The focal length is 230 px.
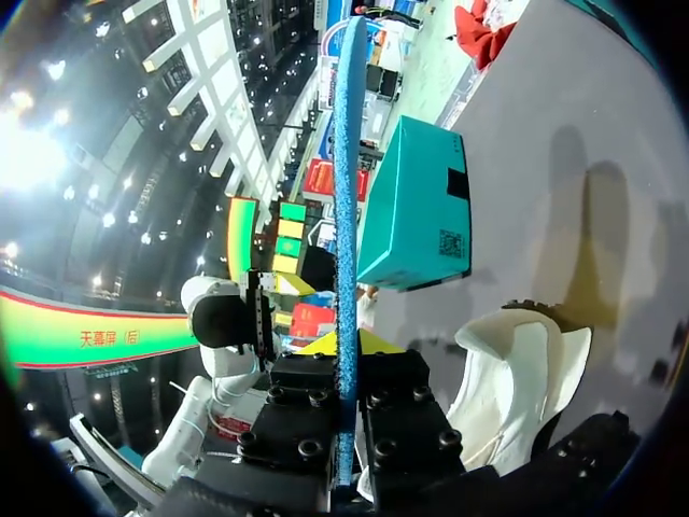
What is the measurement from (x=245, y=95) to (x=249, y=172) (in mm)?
2938

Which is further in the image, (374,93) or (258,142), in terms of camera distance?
(258,142)

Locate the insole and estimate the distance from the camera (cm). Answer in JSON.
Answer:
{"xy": [345, 215], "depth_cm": 7.2}

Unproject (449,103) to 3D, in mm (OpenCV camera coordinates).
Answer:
(1195, -1689, 2087)

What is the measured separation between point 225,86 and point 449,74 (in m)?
6.28

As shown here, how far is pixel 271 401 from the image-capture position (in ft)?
0.21

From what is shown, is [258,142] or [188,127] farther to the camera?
[258,142]

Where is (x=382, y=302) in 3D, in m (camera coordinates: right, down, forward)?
(0.133, 0.200, 0.831)

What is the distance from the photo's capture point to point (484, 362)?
13.6cm

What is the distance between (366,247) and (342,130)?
62.2 cm

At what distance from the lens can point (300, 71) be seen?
7.42 m

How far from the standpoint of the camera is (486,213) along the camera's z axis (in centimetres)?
30.8

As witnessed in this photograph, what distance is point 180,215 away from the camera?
5.34m

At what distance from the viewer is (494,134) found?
11.35 inches

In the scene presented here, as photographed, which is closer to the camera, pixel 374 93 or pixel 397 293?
pixel 397 293

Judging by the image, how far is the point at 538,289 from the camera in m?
0.18

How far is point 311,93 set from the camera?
26.463ft

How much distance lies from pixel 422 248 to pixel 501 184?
15.9 centimetres

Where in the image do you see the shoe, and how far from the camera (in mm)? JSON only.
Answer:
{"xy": [517, 377], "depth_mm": 96}
